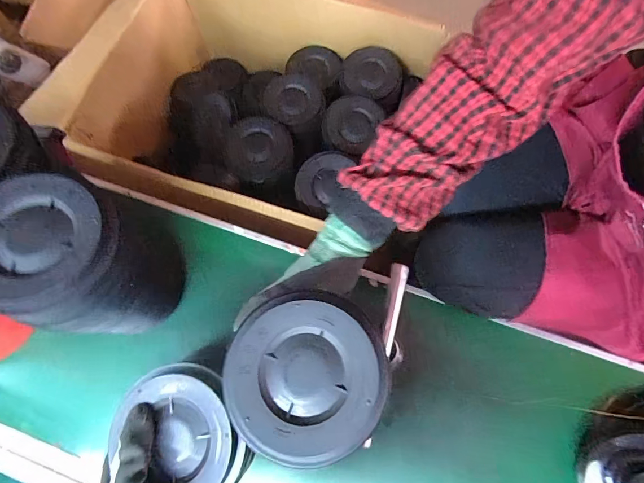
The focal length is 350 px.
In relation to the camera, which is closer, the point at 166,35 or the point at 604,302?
the point at 604,302

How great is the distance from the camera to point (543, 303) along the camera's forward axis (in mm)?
420

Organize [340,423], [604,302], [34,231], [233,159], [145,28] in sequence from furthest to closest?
[145,28] > [233,159] > [604,302] > [34,231] > [340,423]

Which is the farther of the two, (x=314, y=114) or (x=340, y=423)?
(x=314, y=114)

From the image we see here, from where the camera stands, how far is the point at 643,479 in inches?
15.34

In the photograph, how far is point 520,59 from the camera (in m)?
0.270

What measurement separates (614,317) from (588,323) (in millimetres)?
29

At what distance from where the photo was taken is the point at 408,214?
13.17 inches

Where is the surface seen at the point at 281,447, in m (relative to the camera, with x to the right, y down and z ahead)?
(-0.029, 0.144, 0.246)

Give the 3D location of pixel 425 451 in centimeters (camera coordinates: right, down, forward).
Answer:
(12.7, 25.9, 43.4)

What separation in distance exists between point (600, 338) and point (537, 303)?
11.6 cm

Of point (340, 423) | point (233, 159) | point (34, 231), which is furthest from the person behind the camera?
point (233, 159)

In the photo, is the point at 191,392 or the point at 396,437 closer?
the point at 191,392

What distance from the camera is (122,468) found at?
270mm

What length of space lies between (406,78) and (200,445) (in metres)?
0.702

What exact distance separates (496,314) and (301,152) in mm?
402

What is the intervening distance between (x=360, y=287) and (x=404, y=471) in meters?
0.229

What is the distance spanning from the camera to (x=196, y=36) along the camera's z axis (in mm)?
851

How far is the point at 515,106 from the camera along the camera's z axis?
30.8 cm

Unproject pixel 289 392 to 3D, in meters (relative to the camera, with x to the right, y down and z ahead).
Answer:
(-0.024, 0.112, 0.261)

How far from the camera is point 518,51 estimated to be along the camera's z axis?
0.875ft

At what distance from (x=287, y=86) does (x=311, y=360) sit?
56.9 cm

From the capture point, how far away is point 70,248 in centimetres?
28.5
